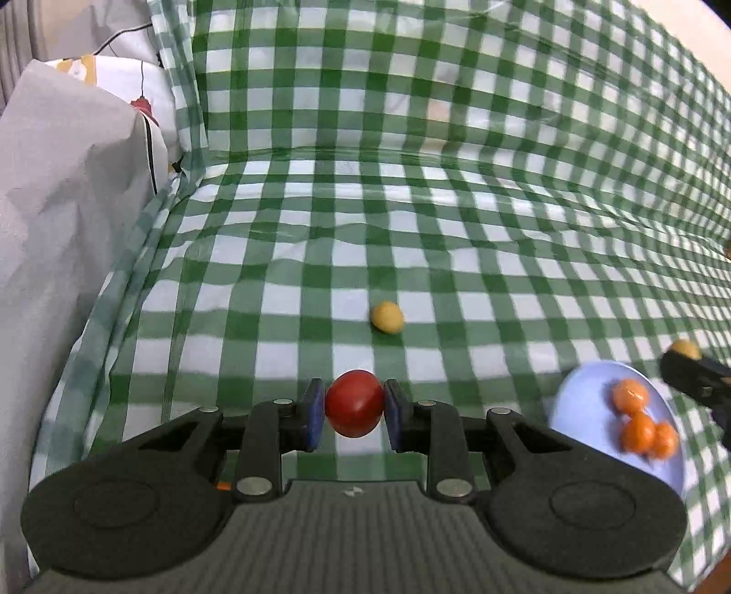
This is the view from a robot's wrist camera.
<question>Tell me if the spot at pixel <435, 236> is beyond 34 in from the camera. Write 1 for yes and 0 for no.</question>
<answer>0</answer>
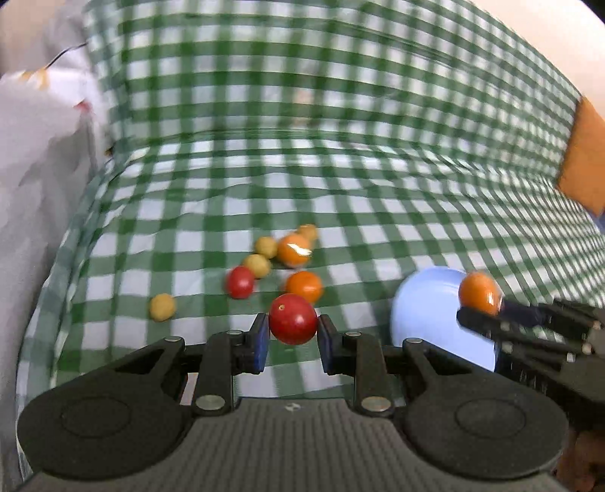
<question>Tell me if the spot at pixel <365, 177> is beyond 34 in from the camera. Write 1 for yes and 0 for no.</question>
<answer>0</answer>
